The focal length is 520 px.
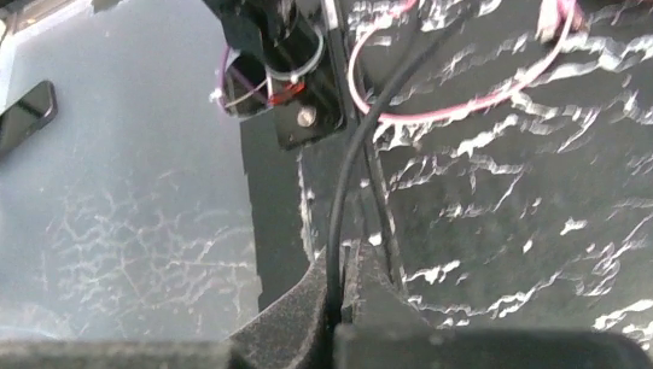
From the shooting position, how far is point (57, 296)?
57.4cm

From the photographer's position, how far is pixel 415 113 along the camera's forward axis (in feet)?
1.511

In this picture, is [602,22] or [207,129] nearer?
[602,22]

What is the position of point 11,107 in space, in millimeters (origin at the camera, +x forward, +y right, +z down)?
(742, -421, -103)

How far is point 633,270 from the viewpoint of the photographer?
0.332 metres

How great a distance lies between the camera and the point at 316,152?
19.42 inches

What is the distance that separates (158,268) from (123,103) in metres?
0.238

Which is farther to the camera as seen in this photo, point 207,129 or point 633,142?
point 207,129

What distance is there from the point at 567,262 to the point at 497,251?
1.96 inches

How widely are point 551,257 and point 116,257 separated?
0.423 metres

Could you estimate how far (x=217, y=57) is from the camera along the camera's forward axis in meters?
0.614

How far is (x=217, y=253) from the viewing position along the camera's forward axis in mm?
497

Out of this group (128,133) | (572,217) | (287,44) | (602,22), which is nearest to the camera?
(572,217)

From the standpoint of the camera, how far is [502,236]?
0.382 meters

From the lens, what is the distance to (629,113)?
375mm

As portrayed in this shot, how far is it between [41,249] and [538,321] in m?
0.539

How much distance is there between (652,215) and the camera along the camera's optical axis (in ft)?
1.116

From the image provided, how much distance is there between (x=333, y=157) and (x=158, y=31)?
34.2 centimetres

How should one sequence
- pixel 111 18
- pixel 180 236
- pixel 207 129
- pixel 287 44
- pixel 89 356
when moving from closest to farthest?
pixel 89 356 → pixel 287 44 → pixel 180 236 → pixel 207 129 → pixel 111 18

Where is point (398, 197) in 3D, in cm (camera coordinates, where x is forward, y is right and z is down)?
(43.5, 6.1, 1.1)

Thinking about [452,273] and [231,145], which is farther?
[231,145]

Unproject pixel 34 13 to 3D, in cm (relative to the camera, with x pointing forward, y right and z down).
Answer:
(85.1, -44.9, -26.4)

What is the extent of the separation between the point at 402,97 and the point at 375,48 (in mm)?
68
